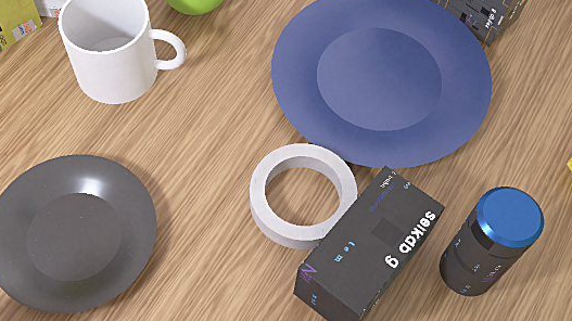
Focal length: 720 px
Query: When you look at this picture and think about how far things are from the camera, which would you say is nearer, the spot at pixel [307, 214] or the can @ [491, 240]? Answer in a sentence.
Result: The can @ [491, 240] is closest.
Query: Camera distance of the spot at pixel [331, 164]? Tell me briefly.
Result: Close to 72.3 cm.
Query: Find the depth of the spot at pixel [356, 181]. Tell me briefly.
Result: Roughly 74.2 cm from the viewpoint.
